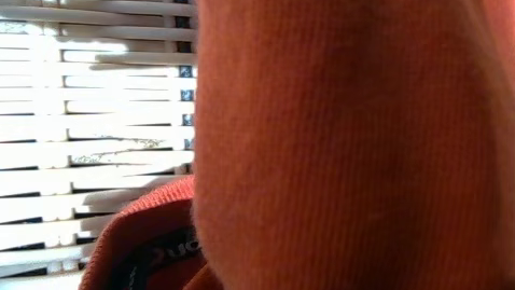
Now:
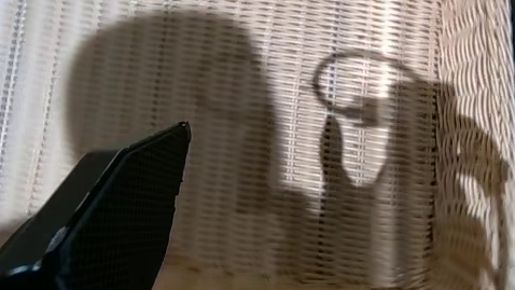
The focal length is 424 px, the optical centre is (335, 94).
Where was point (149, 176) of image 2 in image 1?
on the gripper
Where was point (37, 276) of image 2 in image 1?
on the gripper
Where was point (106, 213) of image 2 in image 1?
on the gripper
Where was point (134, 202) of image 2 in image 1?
on the gripper
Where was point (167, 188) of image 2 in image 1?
on the gripper
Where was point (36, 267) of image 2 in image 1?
on the gripper
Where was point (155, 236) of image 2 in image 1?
on the gripper
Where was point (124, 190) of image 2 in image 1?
on the gripper
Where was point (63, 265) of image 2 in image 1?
on the gripper
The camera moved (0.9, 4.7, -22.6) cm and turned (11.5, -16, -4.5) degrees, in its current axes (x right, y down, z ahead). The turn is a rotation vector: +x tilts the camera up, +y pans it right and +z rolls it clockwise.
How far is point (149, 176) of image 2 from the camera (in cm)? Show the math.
Match in image 1: it moves with the camera, so can't triangulate
Depth by eye ≈ 8.5 cm
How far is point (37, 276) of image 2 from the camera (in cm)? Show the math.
Match in image 1: it moves with the camera, so can't triangulate
Depth by eye ≈ 5.6 cm
